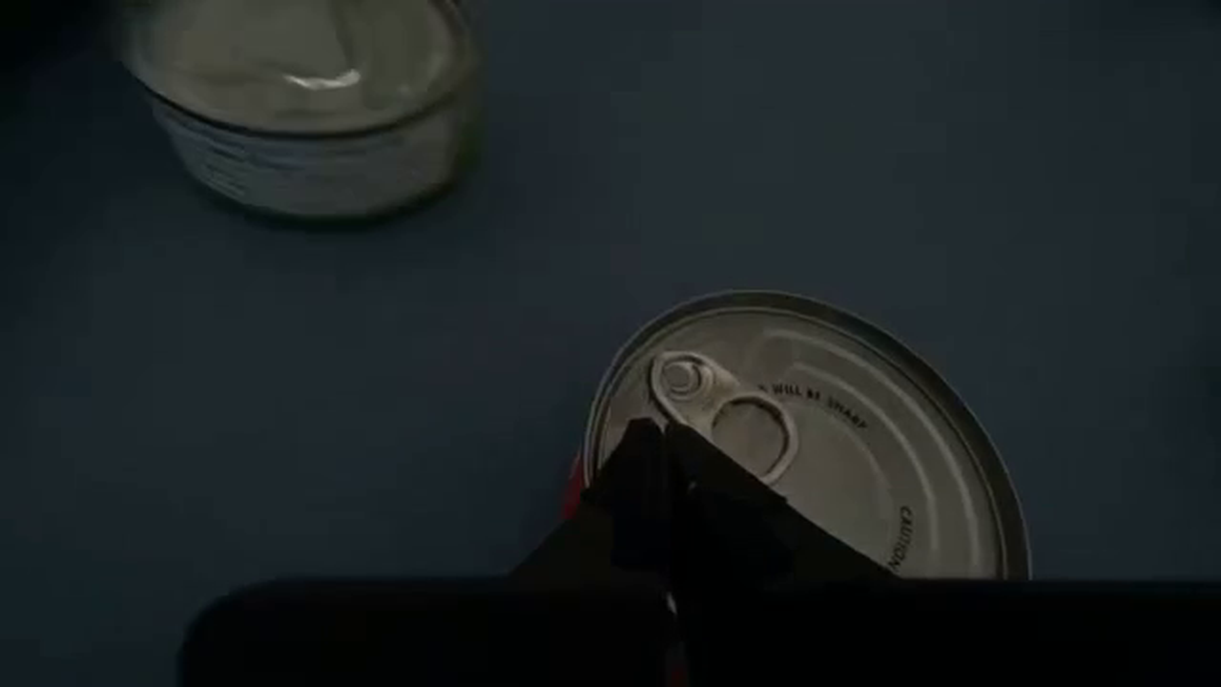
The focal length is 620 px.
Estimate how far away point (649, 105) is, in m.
0.223
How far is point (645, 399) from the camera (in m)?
0.121
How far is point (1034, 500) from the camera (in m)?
0.163
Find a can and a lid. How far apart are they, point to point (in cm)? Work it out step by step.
Can: at (756, 365), depth ≈ 12.8 cm
Lid: at (273, 65), depth ≈ 14.7 cm
Difference across the image ≈ 13.2 cm
Depth difference = 14.7 − 12.8 = 1.9 cm
Total distance = √(difference across the image² + depth difference²) = √(13.2² + 1.9²) = 13.3 cm
